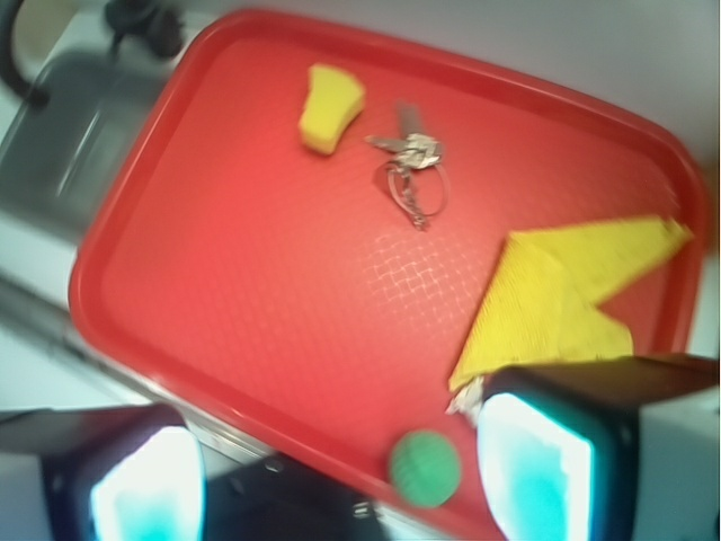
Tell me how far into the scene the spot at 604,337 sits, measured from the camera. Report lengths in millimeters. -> 222 mm
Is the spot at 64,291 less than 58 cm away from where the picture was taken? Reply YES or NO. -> YES
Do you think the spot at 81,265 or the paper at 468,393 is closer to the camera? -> The paper at 468,393
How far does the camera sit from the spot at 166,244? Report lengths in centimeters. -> 27.0 cm
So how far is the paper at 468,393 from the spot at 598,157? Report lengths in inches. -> 7.3 in
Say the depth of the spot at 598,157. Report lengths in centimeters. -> 24.7 cm
